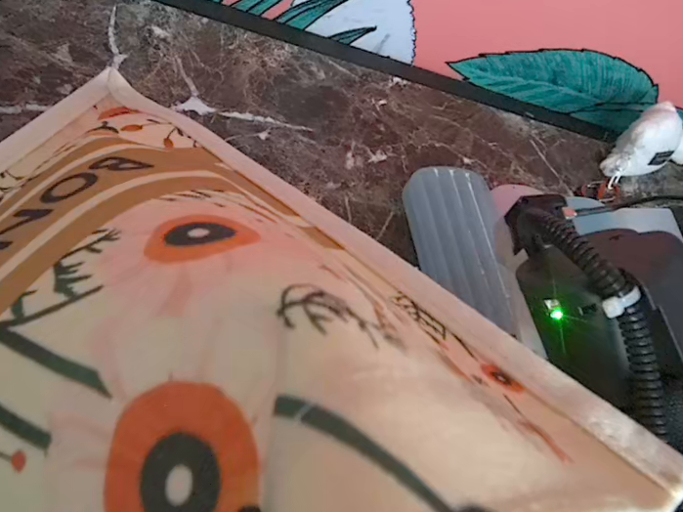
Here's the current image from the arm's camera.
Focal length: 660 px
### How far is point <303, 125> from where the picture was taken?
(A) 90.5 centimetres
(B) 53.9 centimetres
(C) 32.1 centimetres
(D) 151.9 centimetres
B

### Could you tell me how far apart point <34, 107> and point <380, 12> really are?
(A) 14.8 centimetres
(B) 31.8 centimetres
B

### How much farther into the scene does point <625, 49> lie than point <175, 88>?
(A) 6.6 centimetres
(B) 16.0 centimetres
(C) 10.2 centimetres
B

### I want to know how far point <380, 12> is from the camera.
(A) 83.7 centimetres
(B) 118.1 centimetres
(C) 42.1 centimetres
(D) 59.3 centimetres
D

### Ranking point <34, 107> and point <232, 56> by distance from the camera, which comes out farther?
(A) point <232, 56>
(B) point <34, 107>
A

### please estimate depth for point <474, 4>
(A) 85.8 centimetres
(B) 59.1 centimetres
B

